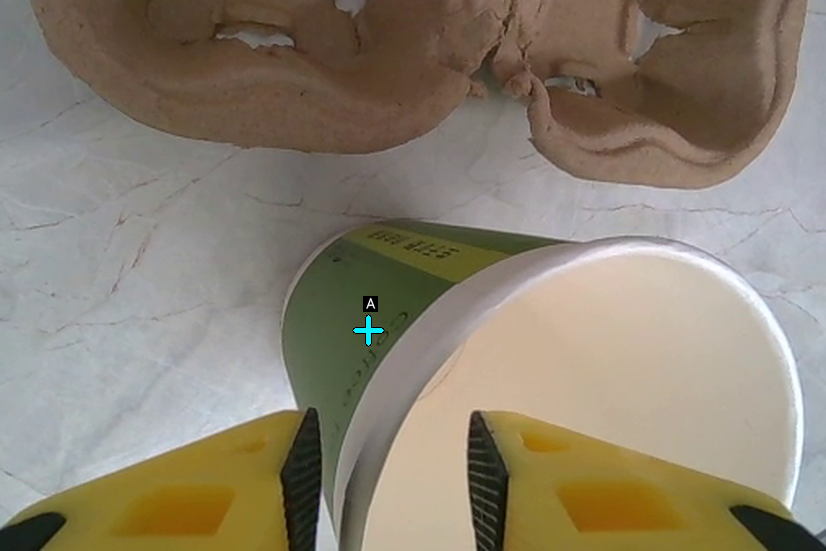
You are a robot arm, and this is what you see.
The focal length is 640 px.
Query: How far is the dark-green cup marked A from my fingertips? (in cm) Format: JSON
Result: {"estimate_cm": 2.5}
